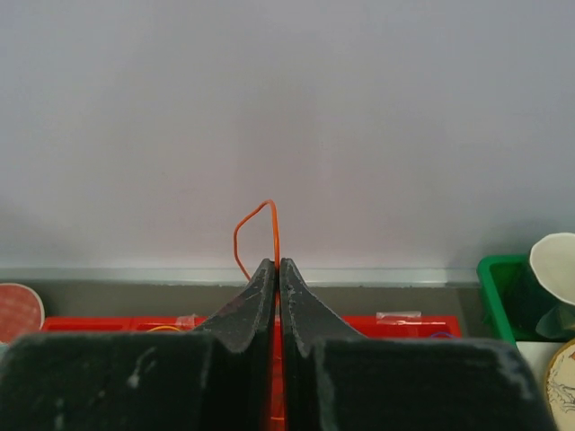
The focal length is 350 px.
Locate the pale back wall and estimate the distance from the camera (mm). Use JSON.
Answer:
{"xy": [287, 109], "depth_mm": 323}

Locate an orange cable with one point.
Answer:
(276, 224)

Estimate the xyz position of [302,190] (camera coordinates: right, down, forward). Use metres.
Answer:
(0.017, -0.032, 0.405)

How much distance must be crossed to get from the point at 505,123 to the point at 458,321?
0.799ft

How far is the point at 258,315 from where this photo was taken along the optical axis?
0.087 meters

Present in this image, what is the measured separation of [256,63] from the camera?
0.291 m

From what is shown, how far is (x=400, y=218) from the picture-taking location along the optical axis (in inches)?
16.81

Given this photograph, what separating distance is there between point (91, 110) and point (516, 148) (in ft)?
1.358

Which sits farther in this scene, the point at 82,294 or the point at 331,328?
the point at 82,294

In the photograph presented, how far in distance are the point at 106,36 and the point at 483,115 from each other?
1.075ft

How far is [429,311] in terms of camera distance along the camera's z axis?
17.57 inches

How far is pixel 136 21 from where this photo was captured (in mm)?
273

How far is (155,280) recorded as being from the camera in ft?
1.822

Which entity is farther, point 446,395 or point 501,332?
point 501,332

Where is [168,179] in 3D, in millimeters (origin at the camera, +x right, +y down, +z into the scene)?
(-139, -46, 412)

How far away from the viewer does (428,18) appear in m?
0.253

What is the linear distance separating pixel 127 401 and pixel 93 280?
0.629 metres

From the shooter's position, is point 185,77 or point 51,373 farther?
point 185,77

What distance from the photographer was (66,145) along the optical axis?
38.4 centimetres
